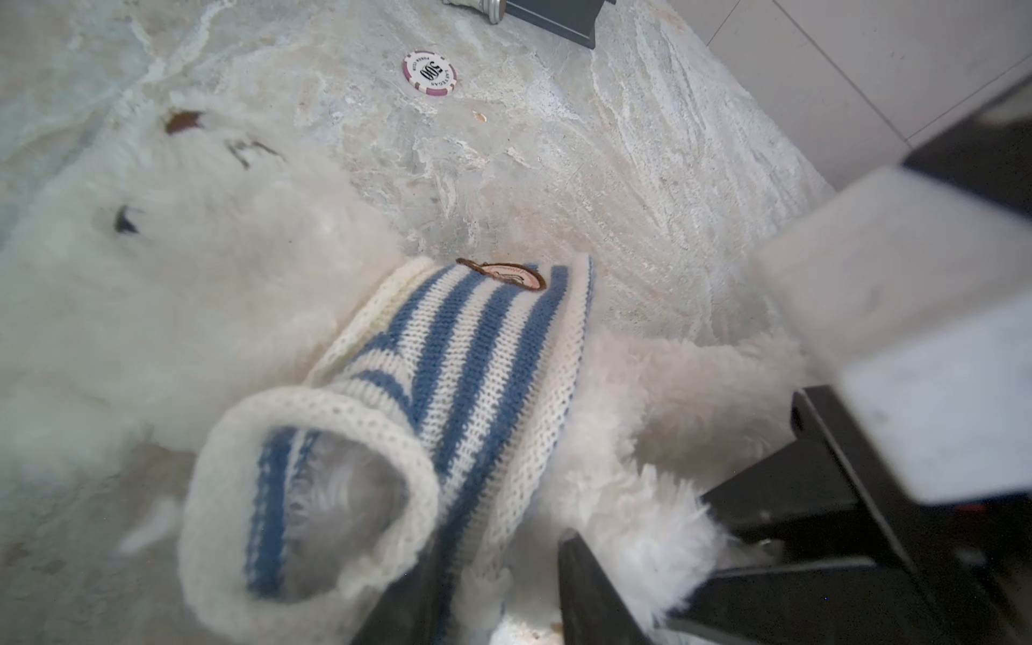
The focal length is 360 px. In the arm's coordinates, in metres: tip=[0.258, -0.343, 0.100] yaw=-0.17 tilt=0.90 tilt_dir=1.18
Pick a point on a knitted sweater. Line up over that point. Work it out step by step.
Knitted sweater: pixel (464, 358)
Going straight down, the gripper lands at: (494, 552)
Offset right in the image ≈ -0.011 m
Offset up in the image ≈ 0.048 m
Image right, in the arm's axes = (cos(yaw), sin(yaw)) = (cos(-0.17), sin(-0.17)) = (0.986, -0.169)
Image up, in the arm's axes = (-sin(yaw), cos(yaw)) = (0.169, 0.986)
Move = offset right × image right + offset up × image up = -0.011 × (0.986, -0.169) + 0.048 × (0.169, 0.986) = (-0.003, 0.049) m
Target = tip + move = (0.258, -0.343) + (-0.003, 0.049) = (0.255, -0.294) m
Distance to move = √((-0.003)² + 0.049²) = 0.049 m
Lined up already (within 0.02 m)? 0.049 ≥ 0.02, so no
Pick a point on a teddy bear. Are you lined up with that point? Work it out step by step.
Teddy bear: pixel (140, 312)
Going straight down, the gripper lands at: (494, 552)
Offset right in the image ≈ -0.105 m
Offset up in the image ≈ 0.061 m
Image right, in the arm's axes = (cos(yaw), sin(yaw)) = (cos(-0.17), sin(-0.17)) = (0.986, -0.169)
Image up, in the arm's axes = (-sin(yaw), cos(yaw)) = (0.169, 0.986)
Move = offset right × image right + offset up × image up = -0.105 × (0.986, -0.169) + 0.061 × (0.169, 0.986) = (-0.093, 0.078) m
Target = tip + move = (0.258, -0.343) + (-0.093, 0.078) = (0.165, -0.265) m
Distance to move = √((-0.093)² + 0.078²) = 0.121 m
Lined up (within 0.02 m)? 0.121 ≥ 0.02, so no
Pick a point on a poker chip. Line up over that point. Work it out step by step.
Poker chip: pixel (429, 73)
Going straight down, the gripper lands at: (494, 552)
Offset right in the image ≈ -0.029 m
Offset up in the image ≈ 0.294 m
Image right, in the arm's axes = (cos(yaw), sin(yaw)) = (cos(-0.17), sin(-0.17)) = (0.986, -0.169)
Image up, in the arm's axes = (-sin(yaw), cos(yaw)) = (0.169, 0.986)
Move = offset right × image right + offset up × image up = -0.029 × (0.986, -0.169) + 0.294 × (0.169, 0.986) = (0.021, 0.295) m
Target = tip + move = (0.258, -0.343) + (0.021, 0.295) = (0.279, -0.048) m
Distance to move = √(0.021² + 0.295²) = 0.296 m
Lined up already (within 0.02 m)? 0.296 ≥ 0.02, so no
